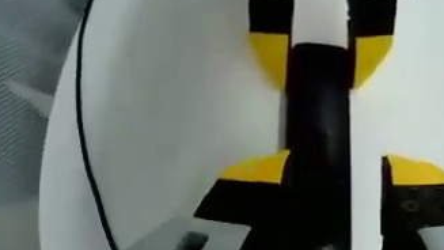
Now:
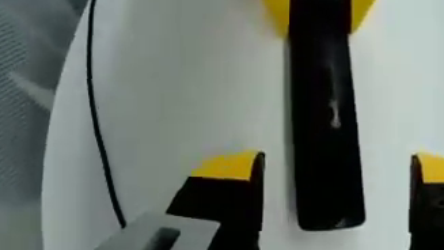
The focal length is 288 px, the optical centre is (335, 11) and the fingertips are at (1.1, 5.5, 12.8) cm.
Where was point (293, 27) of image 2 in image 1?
[291, 81]
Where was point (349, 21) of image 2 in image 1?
[352, 78]
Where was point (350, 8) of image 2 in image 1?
[354, 68]
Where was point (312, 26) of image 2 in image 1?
[311, 84]
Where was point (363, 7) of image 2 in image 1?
[368, 67]
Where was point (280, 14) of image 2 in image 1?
[276, 69]
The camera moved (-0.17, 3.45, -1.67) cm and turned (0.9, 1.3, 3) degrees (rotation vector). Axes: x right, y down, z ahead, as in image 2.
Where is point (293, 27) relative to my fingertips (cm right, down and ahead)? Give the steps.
In image 1: (291, 81)
Lens distortion: small
Corrected for the turn = (291, 81) rotated by (-0.9, -1.3, -3) degrees = (288, 88)
Parallax in y = 88 − 27 = 61 px
Pixels from centre = 88 − 11 = 77 px
Depth = (focal length × move down − pixels from centre × move ahead) ÷ parallax = (288 × 3.45 − 77 × (-1.67)) ÷ 61 = (993.6 − (-128.59)) ÷ 61 = 1122.19 ÷ 61 = 18.4 cm
Right of the camera = (x − centre x) × depth ÷ focal length = (293 − 335) × 18.4 ÷ 288 = -2.7 cm
Down from the camera = (y − centre y) × depth ÷ focal length = (27 − 11) × 18.4 ÷ 288 = 1.0 cm
From the fingertips = (right, down, depth) − fingertips = (-2.7, 1.0, 18.4) − (1.1, 5.5, 12.8) = (-3.8, -4.5, 5.6) cm
Between the fingers? no
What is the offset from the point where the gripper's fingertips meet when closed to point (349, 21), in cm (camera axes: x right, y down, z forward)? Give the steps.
In image 1: (352, 78)
Lens distortion: small
Corrected for the turn = (352, 78) rotated by (-0.9, -1.3, -3) degrees = (349, 82)
Parallax in y = 82 − 21 = 61 px
Pixels from centre = 82 − 11 = 71 px
Depth = (focal length × move down − pixels from centre × move ahead) ÷ parallax = (288 × 3.45 − 71 × (-1.67)) ÷ 61 = (993.6 − (-118.57)) ÷ 61 = 1112.17 ÷ 61 = 18.2 cm
Right of the camera = (x − centre x) × depth ÷ focal length = (349 − 335) × 18.2 ÷ 288 = 0.9 cm
Down from the camera = (y − centre y) × depth ÷ focal length = (21 − 11) × 18.2 ÷ 288 = 0.6 cm
From the fingertips = (right, down, depth) − fingertips = (0.9, 0.6, 18.2) − (1.1, 5.5, 12.8) = (-0.2, -4.9, 5.4) cm
Between the fingers? no
